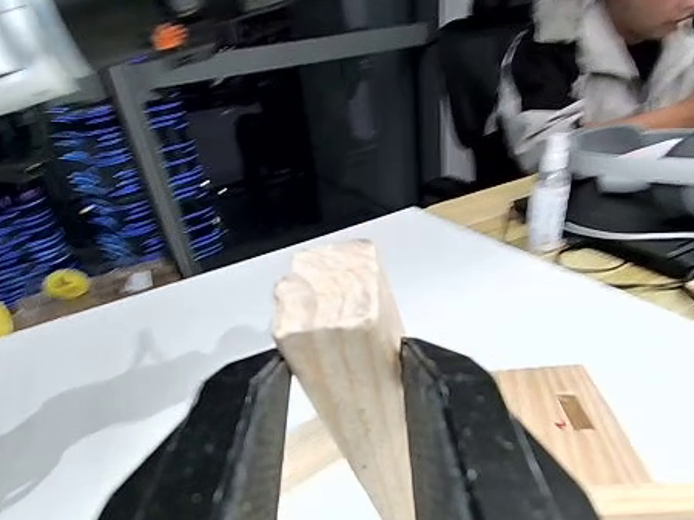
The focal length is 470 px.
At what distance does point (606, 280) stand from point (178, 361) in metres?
0.469

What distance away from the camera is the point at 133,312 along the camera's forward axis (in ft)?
1.853

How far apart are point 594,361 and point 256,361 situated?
386 millimetres

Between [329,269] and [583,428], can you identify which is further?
[583,428]

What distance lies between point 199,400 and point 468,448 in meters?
0.041

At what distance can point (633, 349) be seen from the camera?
0.399 meters

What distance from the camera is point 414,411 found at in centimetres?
8.5

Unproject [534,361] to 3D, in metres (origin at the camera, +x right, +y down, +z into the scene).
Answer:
(0.163, 0.089, 0.400)

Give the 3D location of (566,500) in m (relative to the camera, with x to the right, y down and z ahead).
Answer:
(0.028, 0.031, 0.056)

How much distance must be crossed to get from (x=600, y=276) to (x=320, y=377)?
52.0cm

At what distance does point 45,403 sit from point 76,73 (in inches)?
13.52

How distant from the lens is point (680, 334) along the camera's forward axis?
0.409m

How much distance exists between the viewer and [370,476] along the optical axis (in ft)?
0.381

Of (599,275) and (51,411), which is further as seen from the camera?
(599,275)

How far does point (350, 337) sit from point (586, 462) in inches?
10.22

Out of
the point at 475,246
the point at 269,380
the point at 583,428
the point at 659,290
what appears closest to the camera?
the point at 269,380

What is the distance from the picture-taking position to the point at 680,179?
0.562 meters

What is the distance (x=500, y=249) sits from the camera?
602 millimetres

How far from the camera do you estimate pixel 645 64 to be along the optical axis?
107.3 cm

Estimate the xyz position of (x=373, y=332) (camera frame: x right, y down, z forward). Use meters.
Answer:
(0.005, 0.015, 0.092)

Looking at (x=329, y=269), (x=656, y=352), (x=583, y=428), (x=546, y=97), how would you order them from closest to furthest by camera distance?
(x=329, y=269) < (x=583, y=428) < (x=656, y=352) < (x=546, y=97)

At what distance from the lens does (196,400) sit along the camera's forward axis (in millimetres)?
71

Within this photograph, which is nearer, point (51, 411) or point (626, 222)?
point (51, 411)
